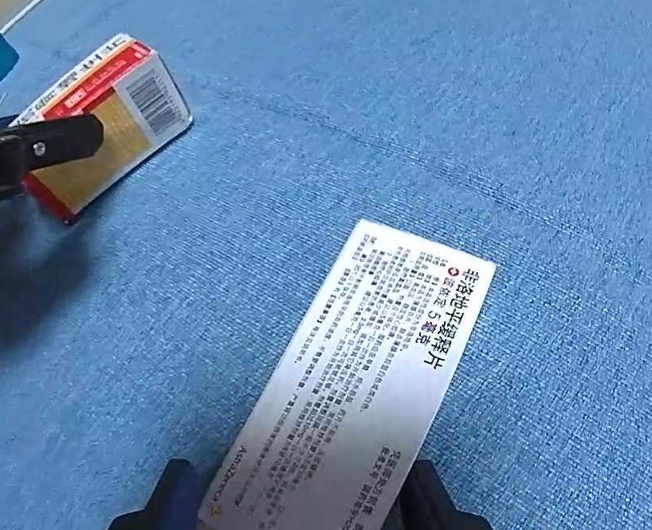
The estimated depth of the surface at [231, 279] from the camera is 0.176 meters.
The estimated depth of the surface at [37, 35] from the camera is 0.406 meters.
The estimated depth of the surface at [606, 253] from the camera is 0.148 meters.
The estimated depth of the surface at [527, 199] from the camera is 0.166 meters.
